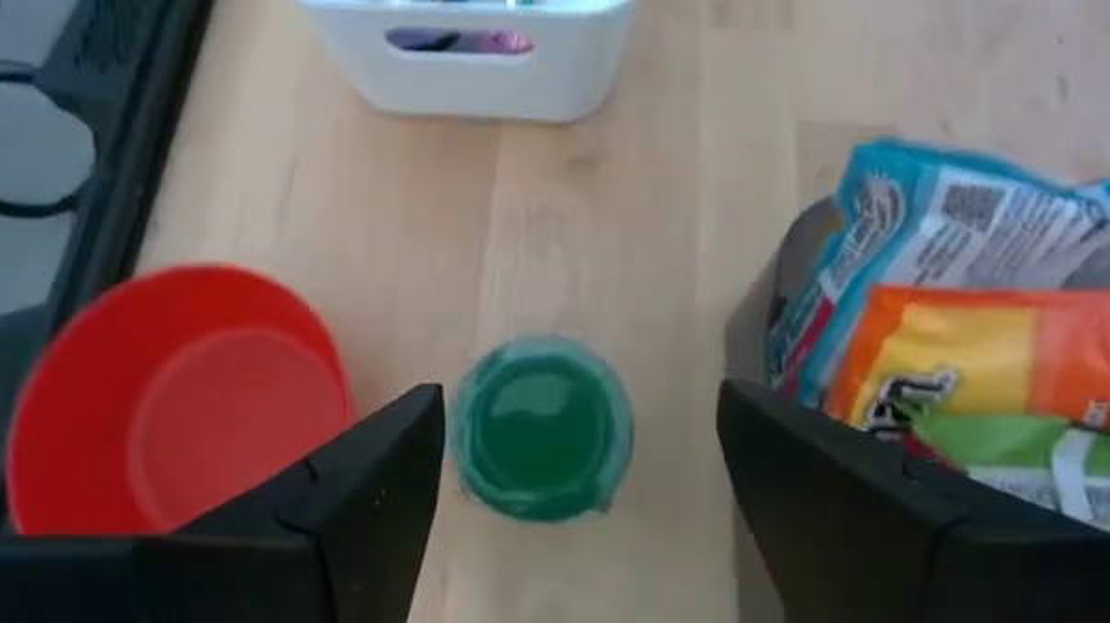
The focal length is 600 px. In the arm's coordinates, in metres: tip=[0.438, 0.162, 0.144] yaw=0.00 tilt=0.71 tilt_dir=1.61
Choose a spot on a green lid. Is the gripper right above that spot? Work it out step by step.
Green lid: pixel (543, 416)
Where the gripper would land: (570, 426)
Gap right in the picture ≈ -0.006 m
Gap up in the picture ≈ 0.003 m
Picture right, in the arm's axes = (cos(yaw), sin(yaw)) = (cos(0.00), sin(0.00)) = (1.000, 0.000)
Picture up, in the arm's axes = (-sin(yaw), cos(yaw)) = (0.000, 1.000)
Move = gap right · picture right + gap up · picture up = -0.006 · (1.000, 0.000) + 0.003 · (0.000, 1.000) = (-0.006, 0.003) m
Target = tip + move = (0.438, 0.162) + (-0.006, 0.003) = (0.432, 0.165) m
Distance to move = √((-0.006)² + 0.003²) = 0.007 m
Lined up (within 0.02 m)? 0.007 < 0.02, so yes
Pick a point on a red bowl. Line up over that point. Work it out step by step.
Red bowl: pixel (186, 392)
Where the gripper would land: (570, 426)
Gap right in the picture ≈ -0.156 m
Gap up in the picture ≈ 0.029 m
Picture right, in the arm's axes = (cos(yaw), sin(yaw)) = (cos(0.00), sin(0.00)) = (1.000, 0.000)
Picture up, in the arm's axes = (-sin(yaw), cos(yaw)) = (0.000, 1.000)
Move = gap right · picture right + gap up · picture up = -0.156 · (1.000, 0.000) + 0.029 · (0.000, 1.000) = (-0.156, 0.029) m
Target = tip + move = (0.438, 0.162) + (-0.156, 0.029) = (0.282, 0.191) m
Distance to move = √((-0.156)² + 0.029²) = 0.159 m
Lined up already (within 0.02 m)? 0.159 ≥ 0.02, so no
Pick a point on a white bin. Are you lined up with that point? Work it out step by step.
White bin: pixel (547, 84)
Where the gripper would land: (570, 426)
Gap right in the picture ≈ -0.003 m
Gap up in the picture ≈ 0.151 m
Picture right, in the arm's axes = (cos(yaw), sin(yaw)) = (cos(0.00), sin(0.00)) = (1.000, 0.000)
Picture up, in the arm's axes = (-sin(yaw), cos(yaw)) = (0.000, 1.000)
Move = gap right · picture right + gap up · picture up = -0.003 · (1.000, 0.000) + 0.151 · (0.000, 1.000) = (-0.003, 0.151) m
Target = tip + move = (0.438, 0.162) + (-0.003, 0.151) = (0.435, 0.313) m
Distance to move = √((-0.003)² + 0.151²) = 0.151 m
Lined up (within 0.02 m)? 0.151 ≥ 0.02, so no
